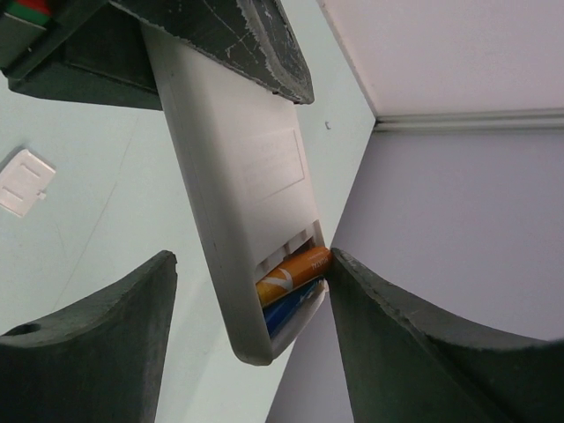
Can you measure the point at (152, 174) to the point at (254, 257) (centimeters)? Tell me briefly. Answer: roughly 32.3 cm
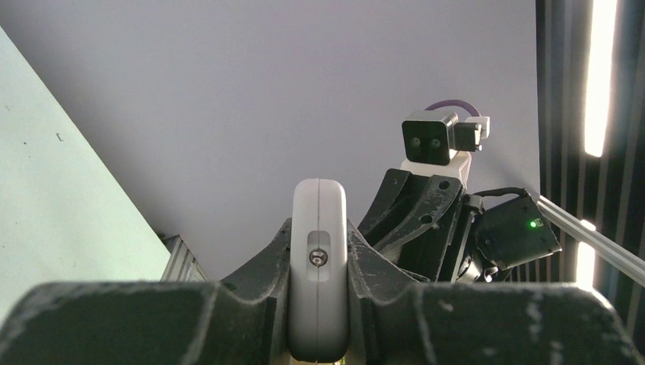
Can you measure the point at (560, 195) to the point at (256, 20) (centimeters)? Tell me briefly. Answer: roughly 273.4 cm
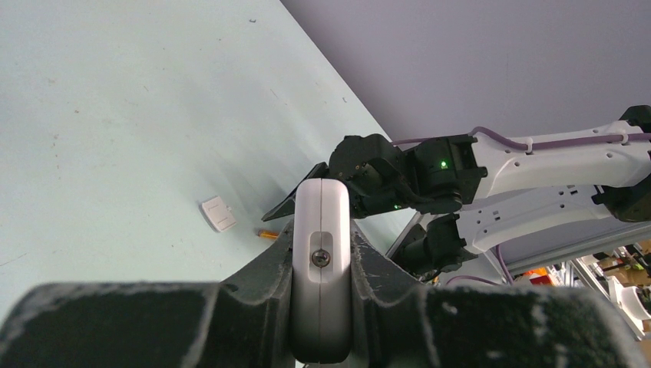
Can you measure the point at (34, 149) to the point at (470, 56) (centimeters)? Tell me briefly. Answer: roughly 77.7 cm
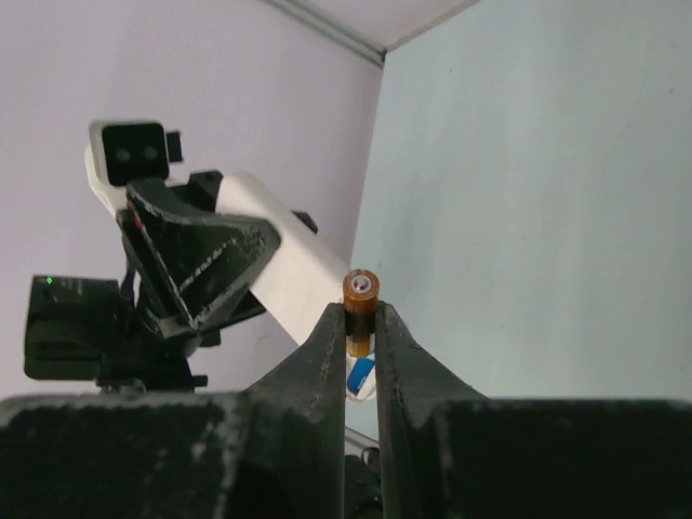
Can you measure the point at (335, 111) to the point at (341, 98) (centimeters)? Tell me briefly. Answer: roughly 3.2 cm
